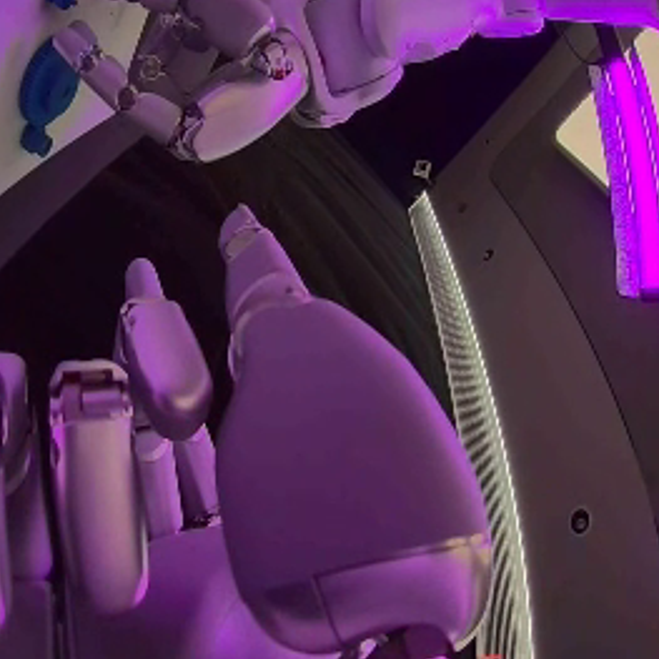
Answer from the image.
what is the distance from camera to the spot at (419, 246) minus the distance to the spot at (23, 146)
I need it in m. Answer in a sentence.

The difference in camera distance, the spot at (419, 246) minus the spot at (23, 146), is 2.70 meters.

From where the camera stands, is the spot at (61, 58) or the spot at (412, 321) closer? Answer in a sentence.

Measured from the camera, the closer of the spot at (61, 58) and the spot at (412, 321) is the spot at (61, 58).

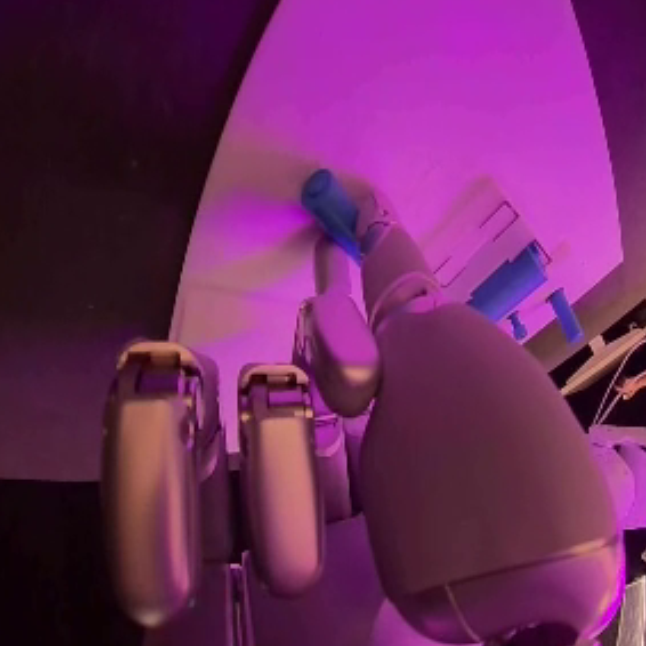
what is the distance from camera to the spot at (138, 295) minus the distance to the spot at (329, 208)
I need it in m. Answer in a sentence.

The difference in camera distance, the spot at (138, 295) minus the spot at (329, 208), is 0.02 meters.

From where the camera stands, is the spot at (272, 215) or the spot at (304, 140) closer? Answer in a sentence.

Measured from the camera, the closer of the spot at (272, 215) and the spot at (304, 140) is the spot at (304, 140).

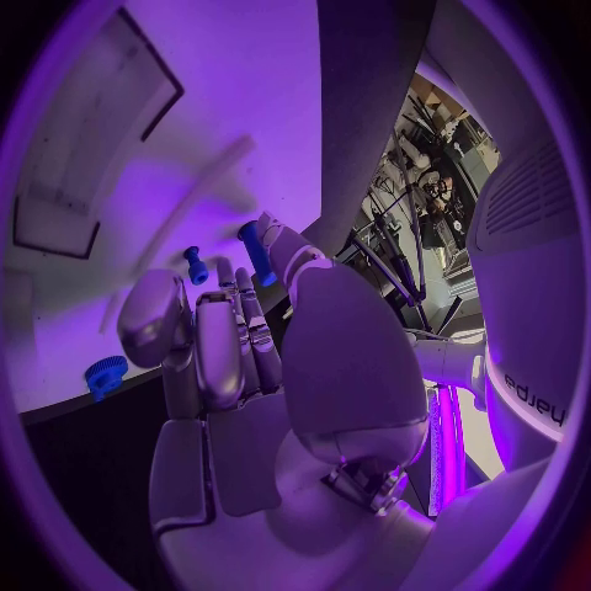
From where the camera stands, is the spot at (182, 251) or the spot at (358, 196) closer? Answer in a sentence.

Measured from the camera, the closer of the spot at (182, 251) and the spot at (358, 196) is the spot at (182, 251).

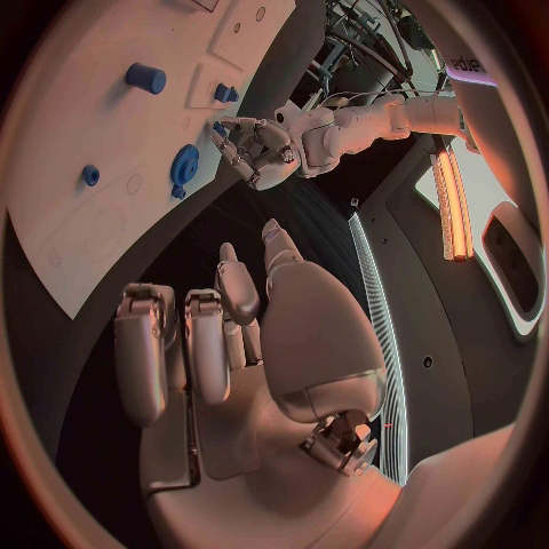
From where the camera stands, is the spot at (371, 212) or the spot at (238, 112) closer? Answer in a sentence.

Measured from the camera, the closer of the spot at (371, 212) and the spot at (238, 112) is the spot at (238, 112).

